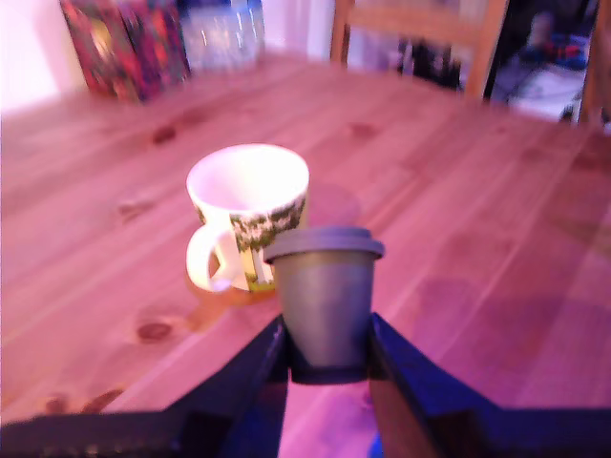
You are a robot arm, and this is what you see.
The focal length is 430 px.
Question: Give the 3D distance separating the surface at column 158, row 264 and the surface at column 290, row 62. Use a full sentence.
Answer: The distance from the surface at column 158, row 264 to the surface at column 290, row 62 is 44.6 cm.

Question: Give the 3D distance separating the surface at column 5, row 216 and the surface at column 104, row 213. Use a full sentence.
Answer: The distance from the surface at column 5, row 216 to the surface at column 104, row 213 is 9.2 cm.

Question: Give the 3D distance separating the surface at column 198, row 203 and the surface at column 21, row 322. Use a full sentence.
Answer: The distance from the surface at column 198, row 203 to the surface at column 21, row 322 is 15.6 cm.

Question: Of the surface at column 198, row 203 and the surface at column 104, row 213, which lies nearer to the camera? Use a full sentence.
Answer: Looking at the surface at column 198, row 203 and the surface at column 104, row 213, the camera sits closer to the surface at column 198, row 203.

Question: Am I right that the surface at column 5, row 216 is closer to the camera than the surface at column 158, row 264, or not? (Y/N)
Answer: N

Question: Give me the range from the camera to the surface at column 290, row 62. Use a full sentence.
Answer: The surface at column 290, row 62 appears at a camera distance of 66.8 cm.

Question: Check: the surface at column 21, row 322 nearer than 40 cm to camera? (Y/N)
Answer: Y

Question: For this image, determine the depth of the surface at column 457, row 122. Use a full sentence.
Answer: Relative to the camera, the surface at column 457, row 122 sits at a depth of 50.6 cm.

